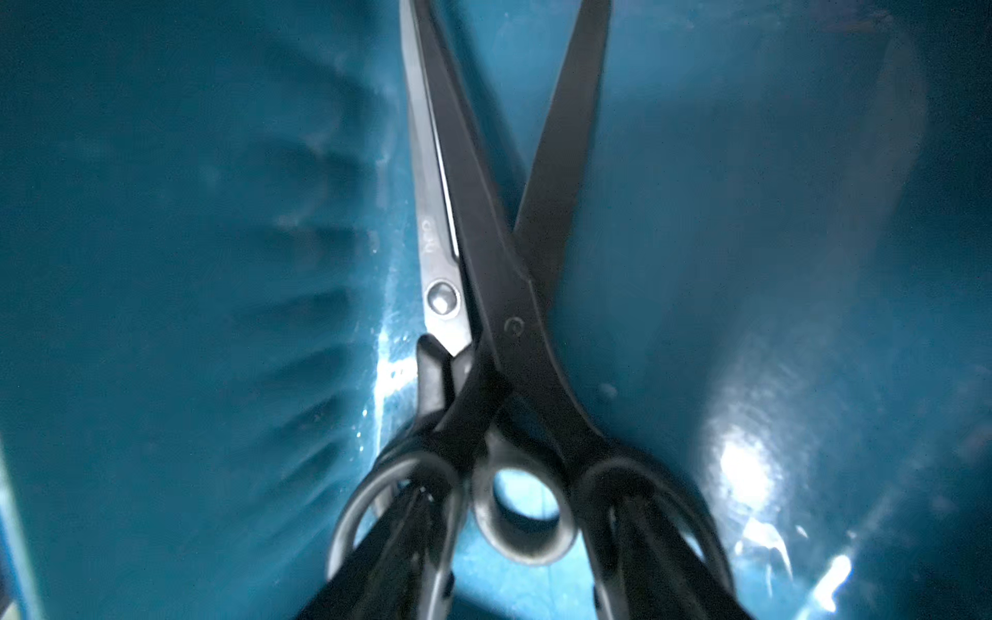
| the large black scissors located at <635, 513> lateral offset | 29 millimetres right |
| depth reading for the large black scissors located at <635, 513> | 79 millimetres |
